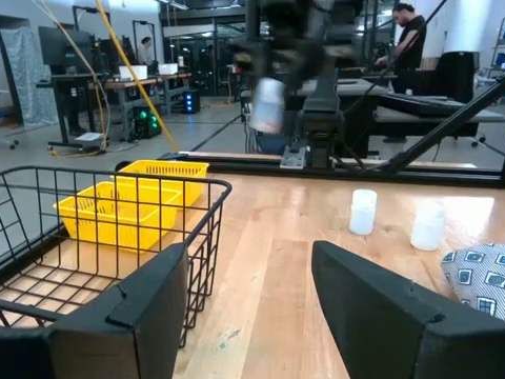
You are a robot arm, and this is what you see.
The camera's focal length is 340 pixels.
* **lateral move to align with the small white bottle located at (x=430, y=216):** 267 mm to the right
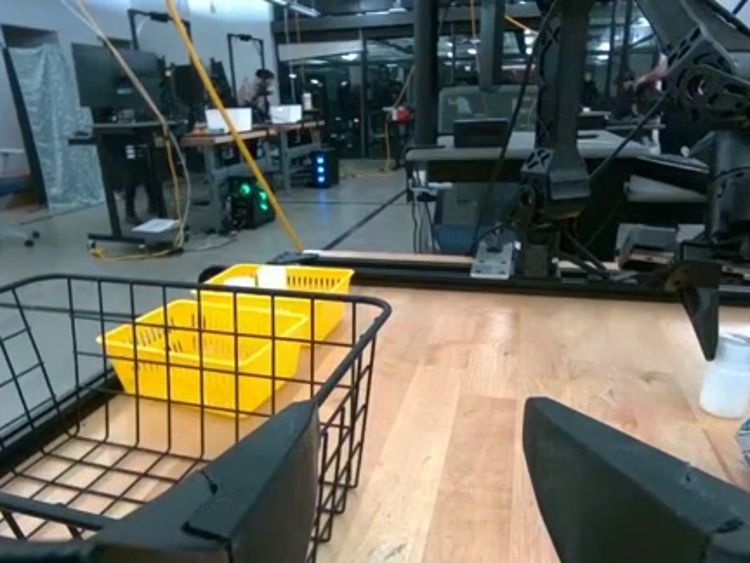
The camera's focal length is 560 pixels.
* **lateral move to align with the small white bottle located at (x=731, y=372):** 273 mm to the right
